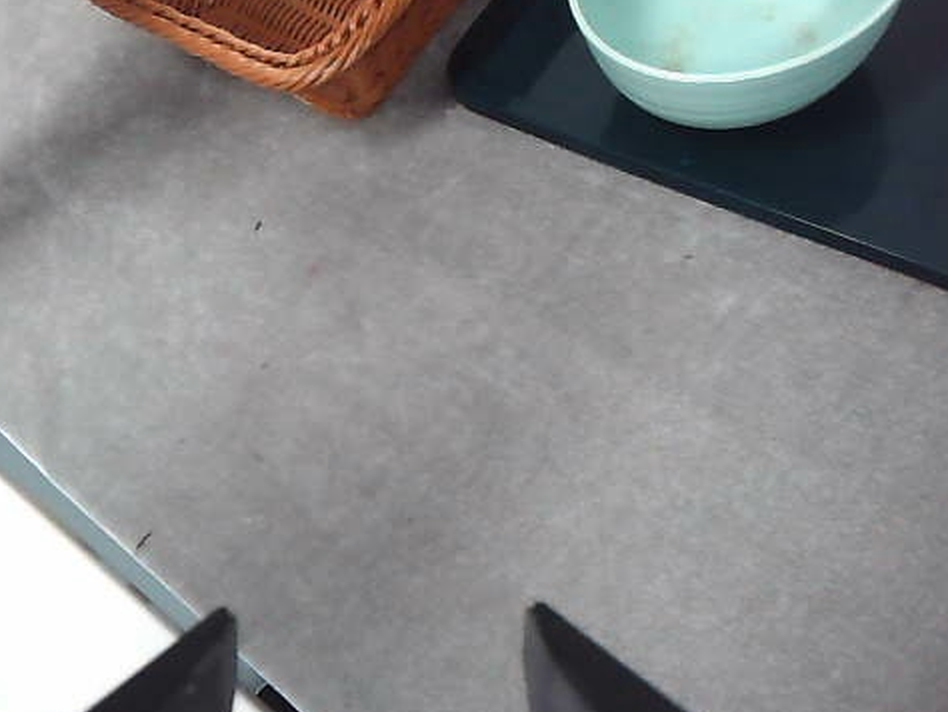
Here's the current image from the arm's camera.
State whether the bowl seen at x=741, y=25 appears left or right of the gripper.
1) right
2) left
1
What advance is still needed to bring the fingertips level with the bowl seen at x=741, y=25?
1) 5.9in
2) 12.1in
2
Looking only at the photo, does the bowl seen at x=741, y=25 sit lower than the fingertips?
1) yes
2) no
2
